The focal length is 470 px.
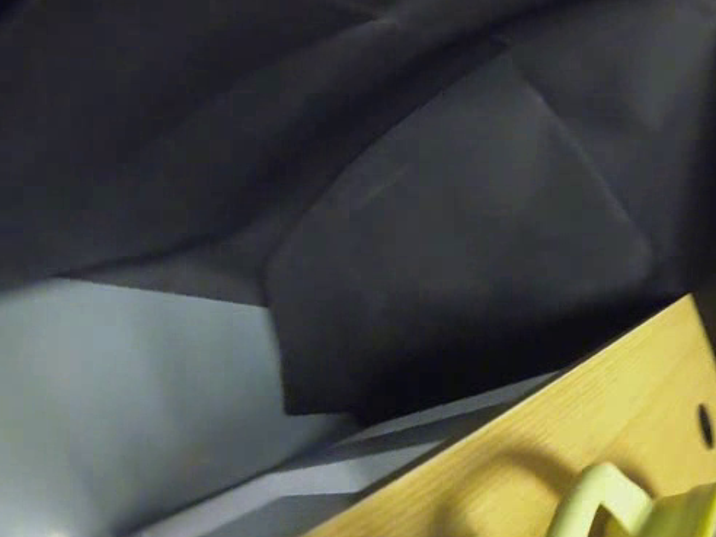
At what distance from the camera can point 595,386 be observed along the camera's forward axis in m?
0.243

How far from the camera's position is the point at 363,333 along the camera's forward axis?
75.9 centimetres

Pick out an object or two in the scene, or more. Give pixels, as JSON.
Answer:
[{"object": "grey floor", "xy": [72, 419]}]

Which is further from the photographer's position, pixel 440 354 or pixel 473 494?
pixel 440 354

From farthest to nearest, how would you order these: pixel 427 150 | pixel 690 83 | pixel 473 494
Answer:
pixel 427 150, pixel 690 83, pixel 473 494

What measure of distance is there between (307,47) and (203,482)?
67.1 centimetres

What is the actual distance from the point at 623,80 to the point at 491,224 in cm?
30.3

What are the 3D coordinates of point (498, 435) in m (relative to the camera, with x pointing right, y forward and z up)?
(0.057, 0.177, -0.080)

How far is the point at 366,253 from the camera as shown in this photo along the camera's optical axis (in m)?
0.733

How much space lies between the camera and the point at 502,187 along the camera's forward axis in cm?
63.7

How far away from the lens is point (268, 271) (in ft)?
2.718

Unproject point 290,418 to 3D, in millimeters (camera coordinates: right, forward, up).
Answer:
(-128, 762, -278)

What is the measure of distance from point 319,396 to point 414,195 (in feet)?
1.391

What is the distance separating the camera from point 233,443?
2.271 feet

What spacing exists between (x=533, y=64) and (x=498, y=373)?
1.744ft

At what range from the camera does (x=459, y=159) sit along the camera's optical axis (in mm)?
651

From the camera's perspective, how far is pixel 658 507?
146mm

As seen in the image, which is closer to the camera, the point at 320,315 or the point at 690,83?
the point at 690,83
